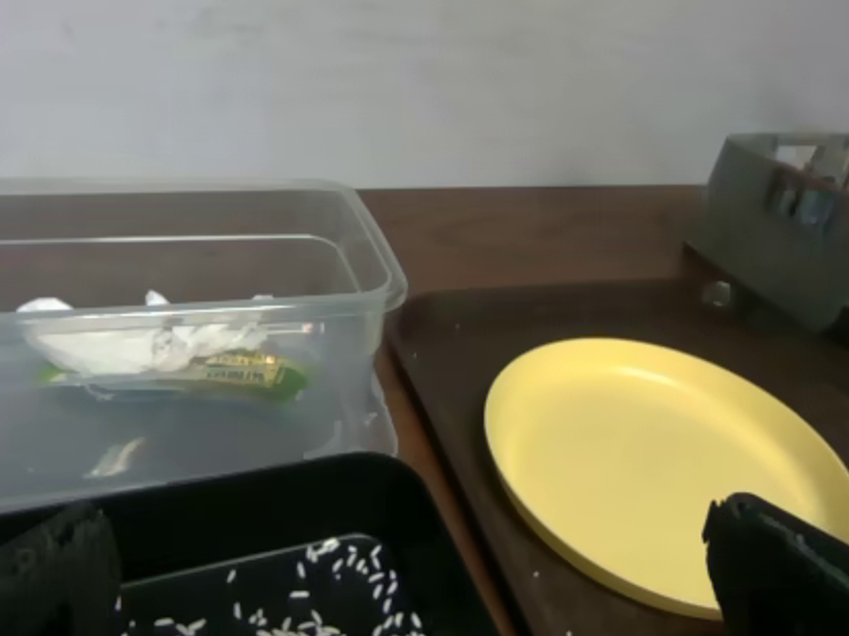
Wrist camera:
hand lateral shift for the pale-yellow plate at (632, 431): Right by 4.9 inches
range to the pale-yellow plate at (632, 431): 14.5 inches
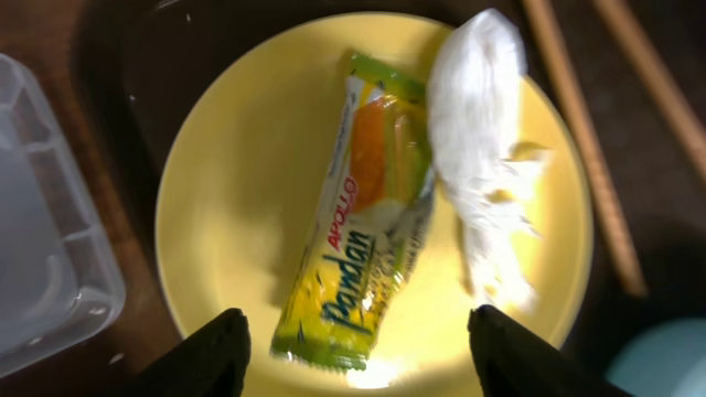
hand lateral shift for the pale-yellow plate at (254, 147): Left by 1.8 inches
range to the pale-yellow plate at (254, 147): 6.3 inches
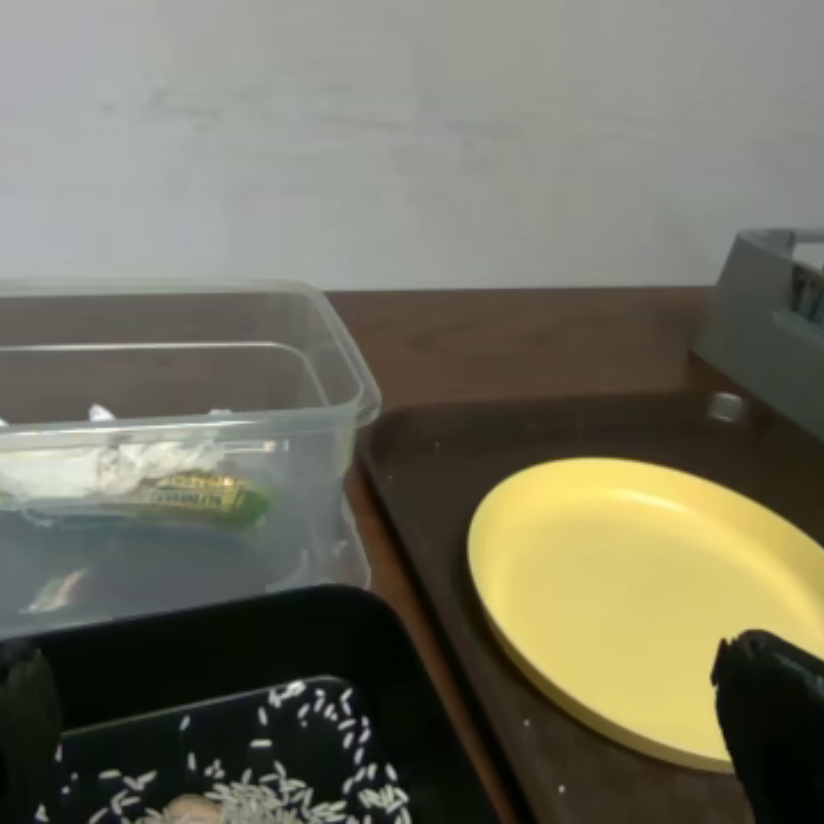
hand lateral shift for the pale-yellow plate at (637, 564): Right by 5.0 inches
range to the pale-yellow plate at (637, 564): 14.5 inches
